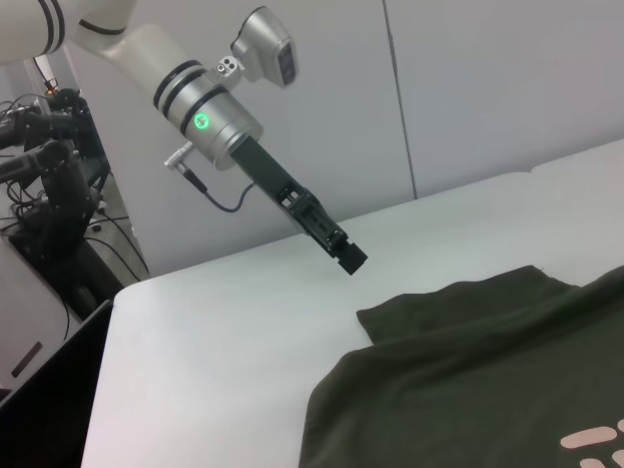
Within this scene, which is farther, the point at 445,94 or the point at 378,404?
the point at 445,94

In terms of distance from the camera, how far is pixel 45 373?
0.670m

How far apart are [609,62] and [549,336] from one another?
577 millimetres

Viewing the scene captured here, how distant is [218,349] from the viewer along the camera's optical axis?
2.004 ft

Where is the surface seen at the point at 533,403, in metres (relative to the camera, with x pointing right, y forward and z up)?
(0.156, 0.428, -0.119)

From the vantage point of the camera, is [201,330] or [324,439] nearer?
[324,439]

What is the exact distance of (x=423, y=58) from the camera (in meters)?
0.839

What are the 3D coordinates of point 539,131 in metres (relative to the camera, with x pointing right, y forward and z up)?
(0.340, 0.909, 0.153)

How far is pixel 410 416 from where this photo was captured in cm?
44.5

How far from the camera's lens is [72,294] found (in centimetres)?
187.4

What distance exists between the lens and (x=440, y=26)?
829 millimetres

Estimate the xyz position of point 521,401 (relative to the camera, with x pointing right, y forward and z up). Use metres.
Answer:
(0.149, 0.433, -0.119)

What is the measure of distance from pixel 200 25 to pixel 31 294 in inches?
52.36

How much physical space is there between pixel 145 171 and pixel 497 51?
515mm

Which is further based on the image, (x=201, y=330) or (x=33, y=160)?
(x=33, y=160)

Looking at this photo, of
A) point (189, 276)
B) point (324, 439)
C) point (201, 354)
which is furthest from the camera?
point (189, 276)

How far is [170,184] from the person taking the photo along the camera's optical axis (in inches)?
33.01

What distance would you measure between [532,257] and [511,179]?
0.254m

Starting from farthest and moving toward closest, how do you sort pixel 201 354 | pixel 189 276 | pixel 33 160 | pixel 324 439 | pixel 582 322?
pixel 33 160 → pixel 189 276 → pixel 201 354 → pixel 582 322 → pixel 324 439

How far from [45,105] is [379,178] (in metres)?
1.120

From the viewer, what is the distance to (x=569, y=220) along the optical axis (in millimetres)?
693

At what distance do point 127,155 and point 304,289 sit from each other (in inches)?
12.42

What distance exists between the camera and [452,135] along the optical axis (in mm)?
885
